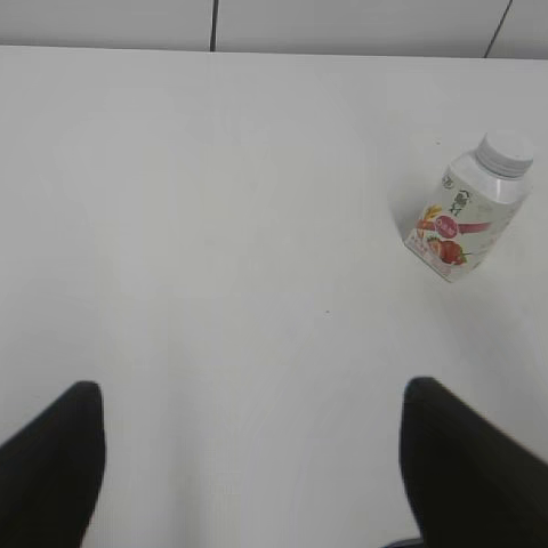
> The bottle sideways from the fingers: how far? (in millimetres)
Right by 177 millimeters
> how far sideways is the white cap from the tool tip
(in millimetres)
Right by 188 millimeters
